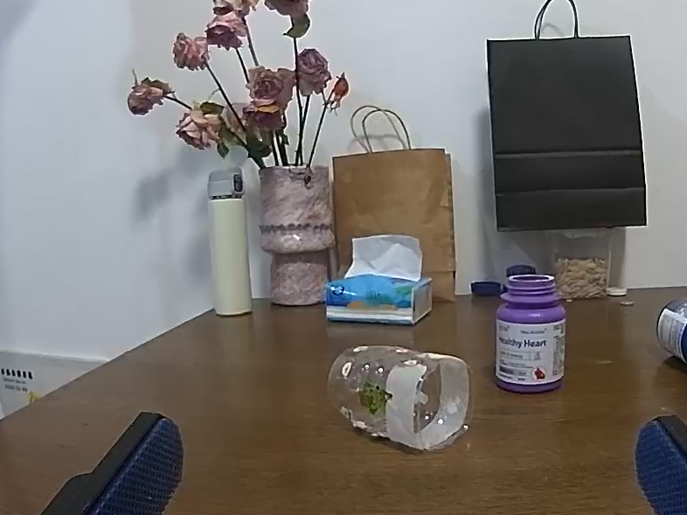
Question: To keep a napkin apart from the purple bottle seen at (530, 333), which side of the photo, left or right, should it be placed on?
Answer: Left

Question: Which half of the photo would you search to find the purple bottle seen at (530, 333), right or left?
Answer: Right

